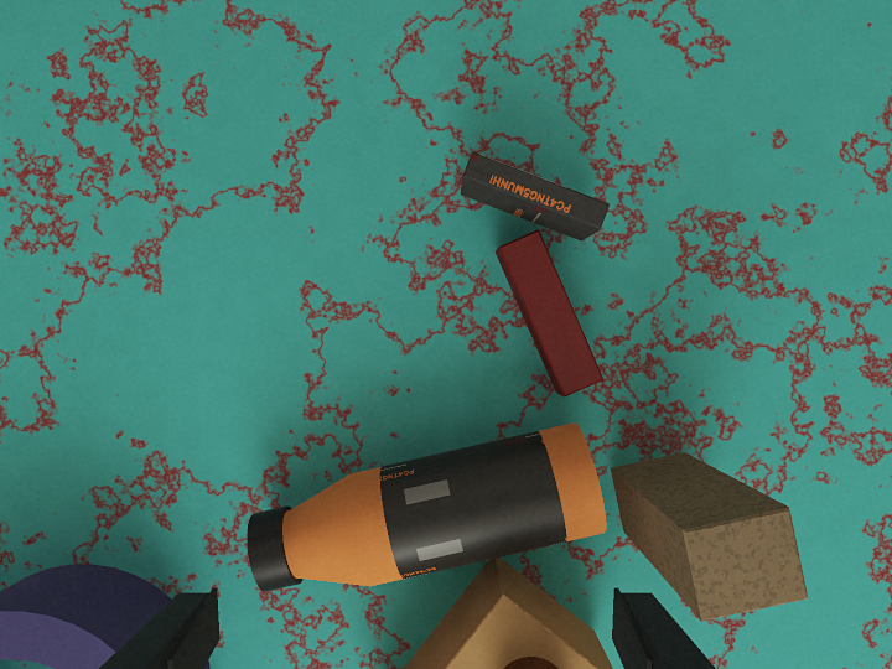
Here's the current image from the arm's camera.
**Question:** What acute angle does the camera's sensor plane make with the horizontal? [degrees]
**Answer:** 1

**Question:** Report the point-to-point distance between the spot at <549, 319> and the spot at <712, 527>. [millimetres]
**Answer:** 99

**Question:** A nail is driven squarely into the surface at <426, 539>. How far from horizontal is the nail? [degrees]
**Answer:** 81

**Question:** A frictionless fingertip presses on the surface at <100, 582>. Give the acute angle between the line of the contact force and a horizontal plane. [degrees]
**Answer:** 0

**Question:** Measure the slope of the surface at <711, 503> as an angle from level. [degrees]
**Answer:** 90

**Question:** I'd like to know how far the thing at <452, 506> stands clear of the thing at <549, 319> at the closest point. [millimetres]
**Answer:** 11

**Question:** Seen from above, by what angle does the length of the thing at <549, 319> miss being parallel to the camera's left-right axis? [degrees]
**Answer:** 66

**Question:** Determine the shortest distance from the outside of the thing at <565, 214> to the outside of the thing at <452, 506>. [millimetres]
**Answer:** 74

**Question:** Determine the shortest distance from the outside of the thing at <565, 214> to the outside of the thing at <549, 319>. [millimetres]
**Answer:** 5

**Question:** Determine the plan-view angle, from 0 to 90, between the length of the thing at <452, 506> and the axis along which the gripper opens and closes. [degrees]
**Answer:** 13

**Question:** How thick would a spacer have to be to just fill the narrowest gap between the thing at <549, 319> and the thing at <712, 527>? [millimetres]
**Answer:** 38

